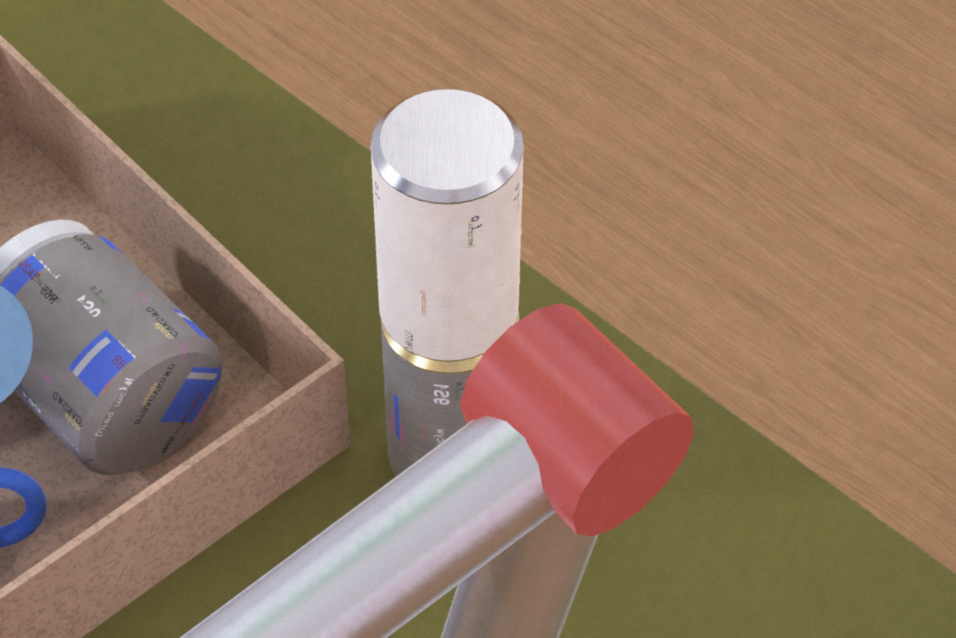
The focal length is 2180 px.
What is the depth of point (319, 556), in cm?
70.8
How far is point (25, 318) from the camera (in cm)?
98.9
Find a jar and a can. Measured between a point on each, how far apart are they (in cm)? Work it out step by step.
Jar: at (106, 350), depth ≈ 106.2 cm
Can: at (447, 222), depth ≈ 93.4 cm
Offset across the image ≈ 17.7 cm
Depth offset = 106.2 - 93.4 = 12.8 cm
Distance = √(offset across the image² + depth offset²) = √(17.7² + 12.8²) = 21.8 cm
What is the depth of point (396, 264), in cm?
97.1
